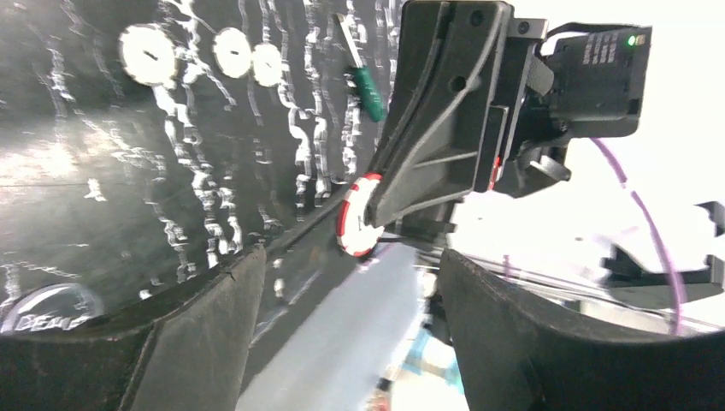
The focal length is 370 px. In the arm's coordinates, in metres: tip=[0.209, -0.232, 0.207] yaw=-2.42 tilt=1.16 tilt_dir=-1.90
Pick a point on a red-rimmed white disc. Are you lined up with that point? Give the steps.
Red-rimmed white disc: at (359, 227)
Going straight down, the gripper lands at: (78, 182)
Offset right in the image: about 0.021 m
Offset up in the image: about 0.000 m
Image right, in the arm's axes = (cos(yaw), sin(yaw)) = (cos(-2.42), sin(-2.42)) = (-0.751, -0.661)
Image up, in the arm's axes = (-sin(yaw), cos(yaw)) = (0.661, -0.751)
Move = offset right * image right + offset up * image up = 0.021 * (-0.751, -0.661) + 0.000 * (0.661, -0.751) = (-0.016, -0.014) m
New position = tip + move = (0.209, -0.232) + (-0.016, -0.014) = (0.193, -0.246) m
Distance to move = sqrt((-0.016)^2 + (-0.014)^2) = 0.021 m
Lined up (within 0.02 m)? 0.021 >= 0.02, so no
